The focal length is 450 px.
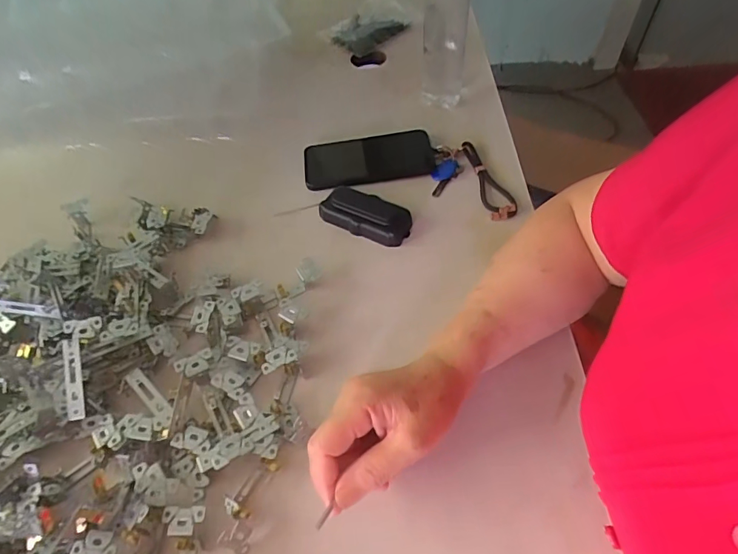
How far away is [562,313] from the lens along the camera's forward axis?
41.4 centimetres

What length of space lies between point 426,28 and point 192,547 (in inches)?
24.42

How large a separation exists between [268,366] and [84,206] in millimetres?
342

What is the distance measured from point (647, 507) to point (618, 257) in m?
0.17

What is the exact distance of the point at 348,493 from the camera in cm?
31.3

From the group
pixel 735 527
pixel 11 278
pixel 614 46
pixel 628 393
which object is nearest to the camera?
pixel 735 527

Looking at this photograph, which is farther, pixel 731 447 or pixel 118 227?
pixel 118 227

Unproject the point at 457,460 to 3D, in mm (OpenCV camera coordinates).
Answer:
(71, 147, 362)

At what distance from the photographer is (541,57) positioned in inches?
81.06

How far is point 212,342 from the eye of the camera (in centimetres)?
45.2

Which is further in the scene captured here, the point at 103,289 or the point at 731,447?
the point at 103,289

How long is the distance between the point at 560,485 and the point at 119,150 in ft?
1.99

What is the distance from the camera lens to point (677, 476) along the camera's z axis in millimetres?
224

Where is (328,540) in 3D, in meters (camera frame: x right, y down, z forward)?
(-0.031, 0.200, 0.343)

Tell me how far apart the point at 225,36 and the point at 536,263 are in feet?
1.66

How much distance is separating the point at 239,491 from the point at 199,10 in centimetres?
61.1

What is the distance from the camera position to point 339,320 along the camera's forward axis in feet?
1.51

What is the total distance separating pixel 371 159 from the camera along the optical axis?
614 mm

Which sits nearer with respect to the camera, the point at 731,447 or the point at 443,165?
the point at 731,447

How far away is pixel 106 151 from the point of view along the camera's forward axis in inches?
22.42

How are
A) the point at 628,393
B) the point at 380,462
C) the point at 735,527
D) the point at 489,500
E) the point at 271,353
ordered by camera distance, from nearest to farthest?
the point at 735,527, the point at 628,393, the point at 380,462, the point at 489,500, the point at 271,353

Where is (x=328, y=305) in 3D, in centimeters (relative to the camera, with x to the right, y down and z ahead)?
(-4.2, 3.0, 47.0)

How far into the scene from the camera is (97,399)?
424 mm
